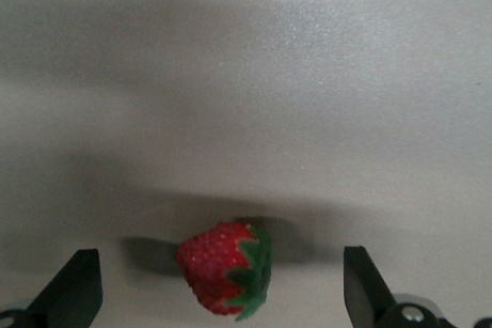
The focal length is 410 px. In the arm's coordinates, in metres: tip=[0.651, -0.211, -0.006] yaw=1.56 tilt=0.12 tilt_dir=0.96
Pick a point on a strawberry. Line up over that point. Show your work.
Strawberry: pixel (224, 262)
Spot straight below the gripper: (223, 256)
Offset right in the picture ≈ 0.000 m
Offset up in the picture ≈ 0.010 m
Picture right, in the arm's axes = (cos(yaw), sin(yaw)) = (cos(1.56), sin(1.56)) = (0.011, 1.000)
Picture up, in the arm's axes = (-sin(yaw), cos(yaw)) = (-1.000, 0.011)
Move = offset right · picture right + offset up · picture up = 0.000 · (0.011, 1.000) + 0.010 · (-1.000, 0.011) = (-0.010, 0.000) m
Goal = tip + move = (0.651, -0.211) + (-0.010, 0.000) = (0.641, -0.211) m
Length of the move = √((-0.010)² + 0.000²) = 0.010 m
Lined up before moving (within 0.02 m)? 0.010 < 0.02, so yes
